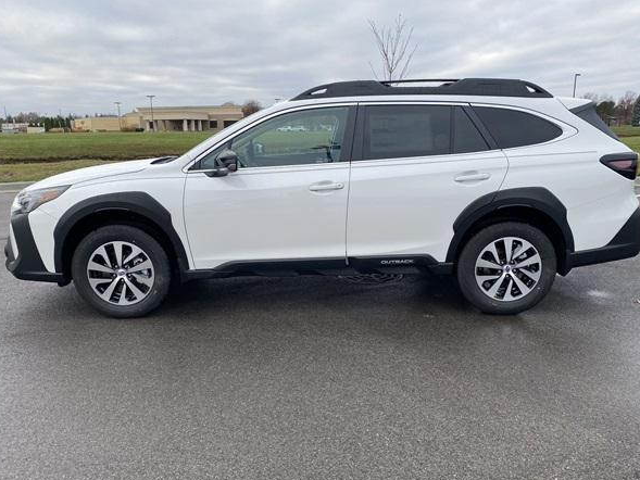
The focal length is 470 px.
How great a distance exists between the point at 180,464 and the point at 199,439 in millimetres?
196

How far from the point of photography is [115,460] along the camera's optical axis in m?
2.34

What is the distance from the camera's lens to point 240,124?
12.9ft

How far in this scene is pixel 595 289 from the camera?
187 inches

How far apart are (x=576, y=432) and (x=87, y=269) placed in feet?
12.1

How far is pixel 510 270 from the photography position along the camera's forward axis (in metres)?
4.01

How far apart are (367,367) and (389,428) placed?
0.67 metres

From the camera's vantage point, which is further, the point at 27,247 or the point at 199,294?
the point at 199,294

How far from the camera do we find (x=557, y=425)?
2.62 metres

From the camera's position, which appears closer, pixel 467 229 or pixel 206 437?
pixel 206 437

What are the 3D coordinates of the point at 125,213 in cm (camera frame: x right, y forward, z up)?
(-161, 388, 22)

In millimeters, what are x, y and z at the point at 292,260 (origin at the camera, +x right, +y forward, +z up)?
(-228, 3924, -168)

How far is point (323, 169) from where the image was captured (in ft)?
12.5

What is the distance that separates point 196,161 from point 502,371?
2.80 m

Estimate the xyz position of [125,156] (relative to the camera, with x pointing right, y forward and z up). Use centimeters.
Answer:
(-1033, 2487, 442)

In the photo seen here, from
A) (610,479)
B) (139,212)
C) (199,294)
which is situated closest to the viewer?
(610,479)

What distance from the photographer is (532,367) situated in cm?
322

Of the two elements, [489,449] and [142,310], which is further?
[142,310]

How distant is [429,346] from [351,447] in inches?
51.7

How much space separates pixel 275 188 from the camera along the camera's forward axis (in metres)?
3.78

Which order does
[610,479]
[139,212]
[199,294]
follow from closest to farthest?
[610,479]
[139,212]
[199,294]

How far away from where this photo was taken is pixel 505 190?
12.6ft

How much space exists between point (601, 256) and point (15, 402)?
14.6 feet
